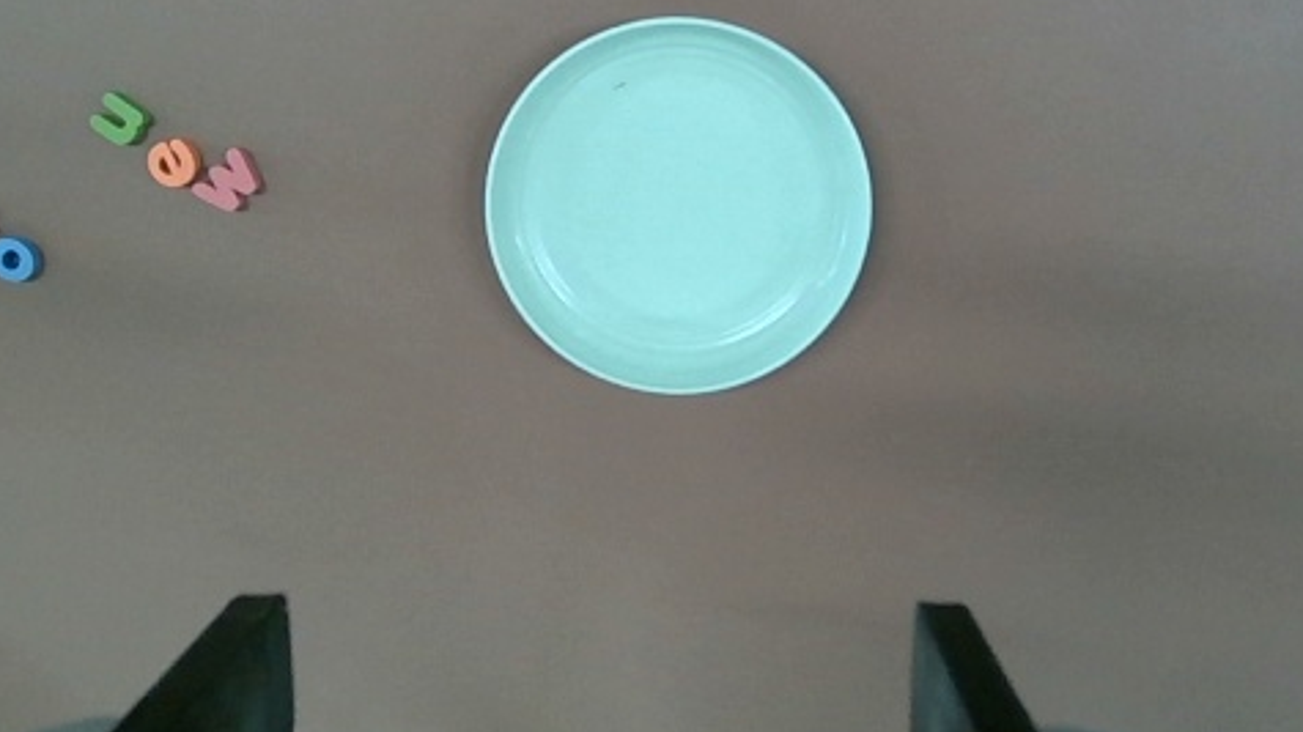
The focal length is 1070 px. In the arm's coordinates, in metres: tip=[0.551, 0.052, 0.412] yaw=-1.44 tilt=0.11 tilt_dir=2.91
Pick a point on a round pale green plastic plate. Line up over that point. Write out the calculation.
Round pale green plastic plate: pixel (678, 182)
Going straight down, the gripper lands at: (682, 186)
Error right in the image ≈ -0.002 m
Error up in the image ≈ 0.002 m
Image right, in the arm's axes = (cos(yaw), sin(yaw)) = (cos(-1.44), sin(-1.44)) = (0.130, -0.991)
Image up, in the arm's axes = (-sin(yaw), cos(yaw)) = (0.991, 0.130)
Move = error right · image right + error up · image up = -0.002 · (0.130, -0.991) + 0.002 · (0.991, 0.130) = (0.002, 0.002) m
Target = tip + move = (0.551, 0.052) + (0.002, 0.002) = (0.553, 0.054) m
Length of the move = √(0.002² + 0.002²) = 0.003 m
Lined up before the move (within 0.02 m)? 0.003 < 0.02, so yes
